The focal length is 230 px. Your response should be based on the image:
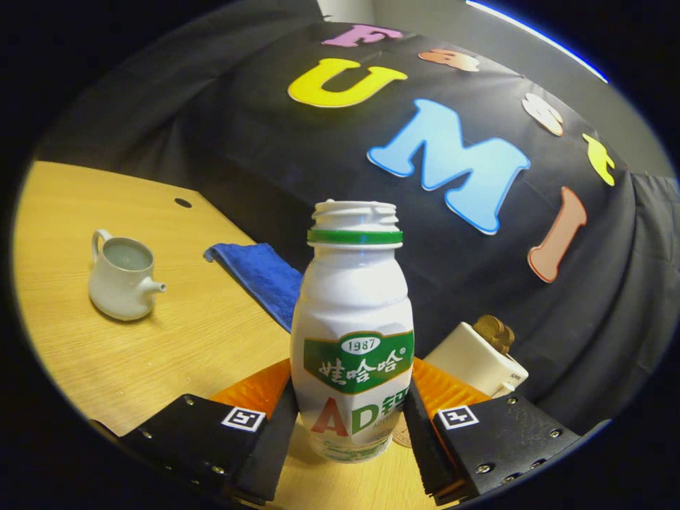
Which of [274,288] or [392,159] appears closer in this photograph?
[274,288]

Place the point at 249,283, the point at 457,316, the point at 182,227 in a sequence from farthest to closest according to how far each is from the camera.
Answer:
the point at 457,316 → the point at 182,227 → the point at 249,283

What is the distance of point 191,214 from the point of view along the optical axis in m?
0.48

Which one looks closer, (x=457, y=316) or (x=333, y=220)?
(x=333, y=220)

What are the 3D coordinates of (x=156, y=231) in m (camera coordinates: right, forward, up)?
(-0.355, 0.328, 0.053)

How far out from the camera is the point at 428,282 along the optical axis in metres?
0.47

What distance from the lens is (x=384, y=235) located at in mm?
80

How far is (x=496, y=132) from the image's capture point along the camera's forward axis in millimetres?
418

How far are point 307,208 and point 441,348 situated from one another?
1.518 feet

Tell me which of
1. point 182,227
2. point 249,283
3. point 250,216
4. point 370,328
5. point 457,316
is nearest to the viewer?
point 370,328

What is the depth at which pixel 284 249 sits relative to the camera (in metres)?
0.54

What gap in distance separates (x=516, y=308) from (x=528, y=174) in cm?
40.7

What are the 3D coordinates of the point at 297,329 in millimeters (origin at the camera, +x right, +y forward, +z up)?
(-17, 85, -34)

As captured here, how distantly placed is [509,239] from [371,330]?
0.54m

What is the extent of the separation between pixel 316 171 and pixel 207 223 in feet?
1.01

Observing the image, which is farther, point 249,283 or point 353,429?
point 249,283

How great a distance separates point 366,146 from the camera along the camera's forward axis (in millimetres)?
468

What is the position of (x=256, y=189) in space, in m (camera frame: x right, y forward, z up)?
(-0.215, 0.535, 0.191)

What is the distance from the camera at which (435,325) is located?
0.48m

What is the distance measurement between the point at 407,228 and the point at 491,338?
1.016 ft

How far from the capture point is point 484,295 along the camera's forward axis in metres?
0.46

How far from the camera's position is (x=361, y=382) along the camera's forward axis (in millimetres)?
72

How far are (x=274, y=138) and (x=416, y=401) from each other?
2.109 ft
